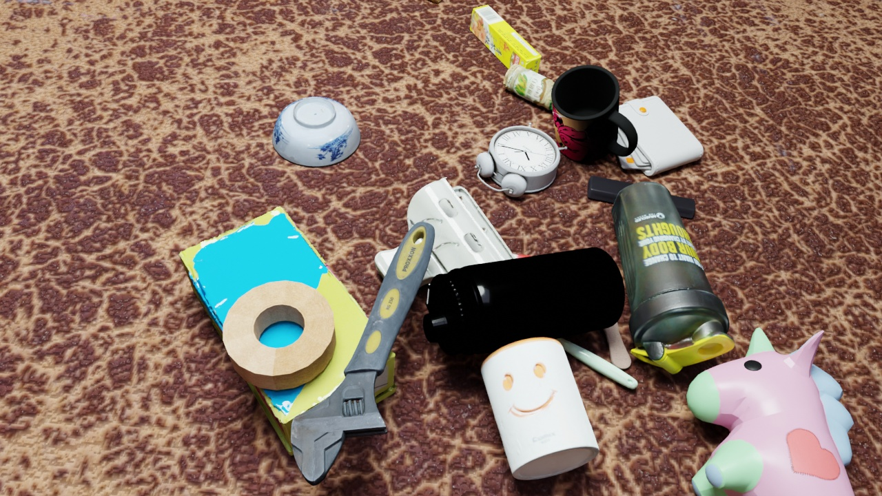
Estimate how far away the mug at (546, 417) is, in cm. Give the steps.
Edge pixels: (516, 341), (560, 473)
True size across the line of sight ≈ 12.9 cm
Size in pixels = √((560 − 516)² + (473 − 341)²) = 139 px
Focal length ≈ 630 px
Distance = focal length × true size ÷ size in pixels = 630 × 12.9 ÷ 139 = 58.5 cm
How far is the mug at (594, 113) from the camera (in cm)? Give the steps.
Edge pixels: (589, 65), (589, 162)
True size across the line of sight ≈ 12.4 cm
Size in pixels = 162 − 65 = 97 px
Distance = focal length × true size ÷ size in pixels = 630 × 12.4 ÷ 97 = 80.5 cm
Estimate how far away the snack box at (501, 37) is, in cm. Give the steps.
Edge pixels: (473, 8), (537, 70)
True size across the line of sight ≈ 13.7 cm
Size in pixels = √((537 − 473)² + (70 − 8)²) = 89 px
Distance = focal length × true size ÷ size in pixels = 630 × 13.7 ÷ 89 = 97.0 cm
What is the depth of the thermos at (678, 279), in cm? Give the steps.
Edge pixels: (621, 189), (692, 364)
True size across the line of sight ≈ 20.7 cm
Size in pixels = √((692 − 621)² + (364 − 189)²) = 189 px
Distance = focal length × true size ÷ size in pixels = 630 × 20.7 ÷ 189 = 69.0 cm
